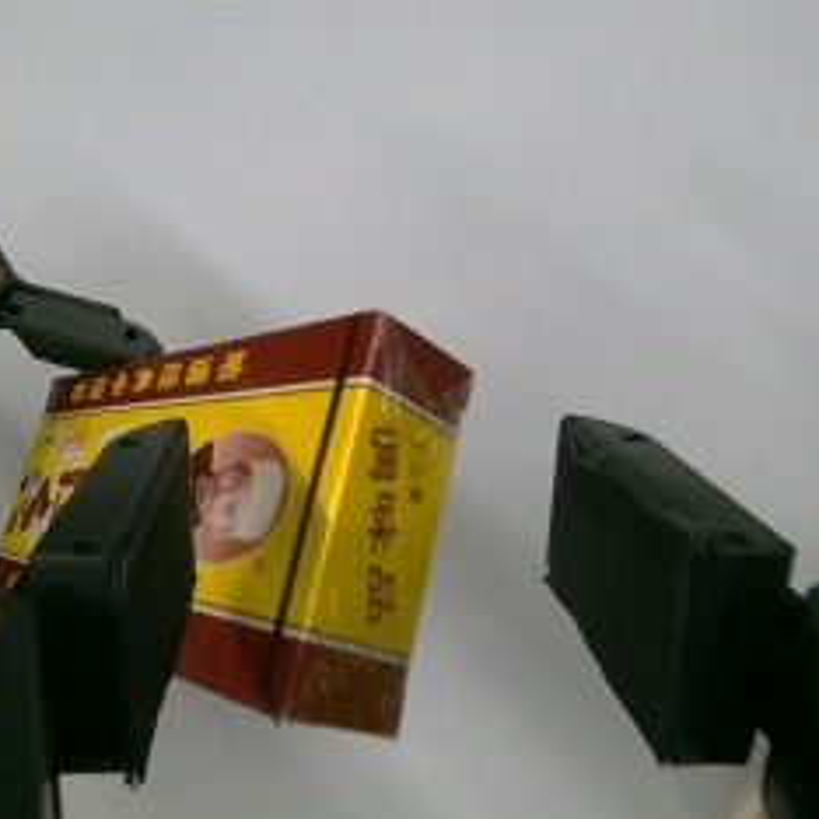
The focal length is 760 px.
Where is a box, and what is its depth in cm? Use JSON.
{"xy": [320, 407], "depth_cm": 11.8}
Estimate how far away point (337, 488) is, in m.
0.109
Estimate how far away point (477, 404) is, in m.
0.269
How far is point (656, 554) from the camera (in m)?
0.074
